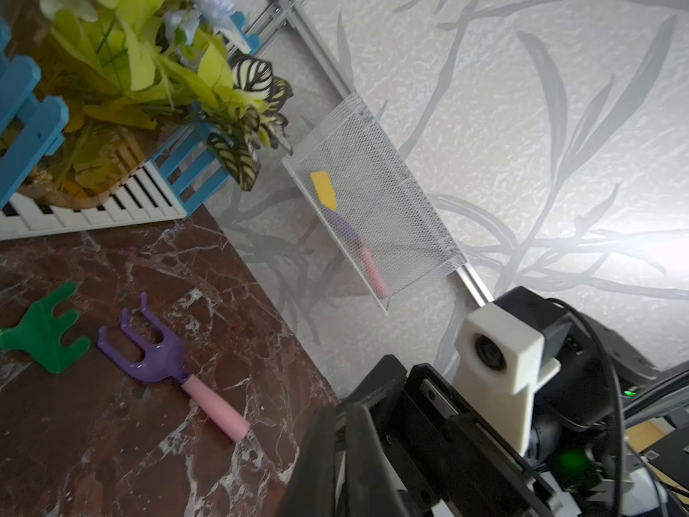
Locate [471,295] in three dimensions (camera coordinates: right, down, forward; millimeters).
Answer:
(269, 74, 618)

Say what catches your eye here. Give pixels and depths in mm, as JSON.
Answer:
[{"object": "green rake", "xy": [40, 330], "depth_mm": 268}, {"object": "pink handle", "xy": [216, 408], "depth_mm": 364}]

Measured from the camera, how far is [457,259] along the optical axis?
1.890 feet

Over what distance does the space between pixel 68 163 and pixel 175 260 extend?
0.182 m

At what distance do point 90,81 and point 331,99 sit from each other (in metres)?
0.434

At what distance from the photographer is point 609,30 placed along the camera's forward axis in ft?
1.688

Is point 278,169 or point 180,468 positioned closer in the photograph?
point 180,468

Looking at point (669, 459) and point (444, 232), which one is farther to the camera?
point (669, 459)

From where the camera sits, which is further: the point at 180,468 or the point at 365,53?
the point at 365,53

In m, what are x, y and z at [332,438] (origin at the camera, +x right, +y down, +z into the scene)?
(-0.003, 0.044, 0.076)

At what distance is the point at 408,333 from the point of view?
0.674 meters

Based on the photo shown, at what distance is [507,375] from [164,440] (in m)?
0.348

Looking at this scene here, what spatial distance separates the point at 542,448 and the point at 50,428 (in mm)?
398

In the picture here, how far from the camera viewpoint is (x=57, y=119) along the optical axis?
222 mm

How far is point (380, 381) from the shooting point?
7.62 inches

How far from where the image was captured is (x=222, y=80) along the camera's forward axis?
0.992 feet

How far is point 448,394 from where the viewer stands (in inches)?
7.49

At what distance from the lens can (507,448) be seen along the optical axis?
0.161 metres
